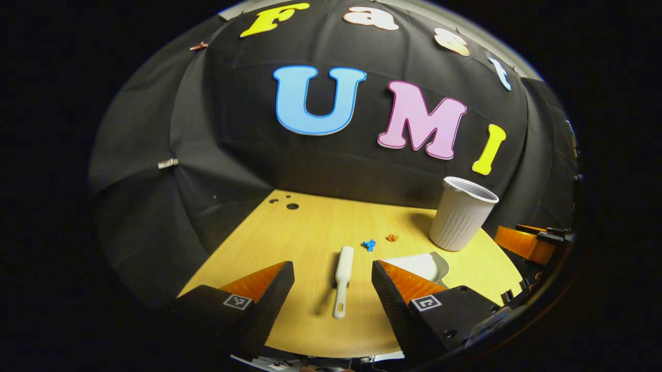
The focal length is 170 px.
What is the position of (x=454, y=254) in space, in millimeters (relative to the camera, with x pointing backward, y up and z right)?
(-425, -270, 447)

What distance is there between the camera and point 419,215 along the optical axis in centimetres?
70.8

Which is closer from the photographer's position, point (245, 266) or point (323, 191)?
point (245, 266)

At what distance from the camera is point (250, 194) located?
0.758 meters

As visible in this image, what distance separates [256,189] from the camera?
0.743 meters

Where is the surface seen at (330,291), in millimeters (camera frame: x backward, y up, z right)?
(-317, -272, 0)

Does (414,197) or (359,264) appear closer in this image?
(359,264)

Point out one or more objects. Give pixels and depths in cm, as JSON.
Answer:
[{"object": "small broom", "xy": [342, 281], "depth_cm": 30.7}]

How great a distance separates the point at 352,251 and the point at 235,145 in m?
0.662

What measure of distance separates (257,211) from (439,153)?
2.624 ft

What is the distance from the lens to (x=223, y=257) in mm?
354

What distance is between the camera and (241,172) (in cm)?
68.6

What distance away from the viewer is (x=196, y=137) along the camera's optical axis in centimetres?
49.5

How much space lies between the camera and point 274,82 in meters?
0.470

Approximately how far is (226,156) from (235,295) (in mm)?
752

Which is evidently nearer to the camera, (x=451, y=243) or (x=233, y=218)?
(x=451, y=243)

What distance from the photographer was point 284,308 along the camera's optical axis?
0.826 feet

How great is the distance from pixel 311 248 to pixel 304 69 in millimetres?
688
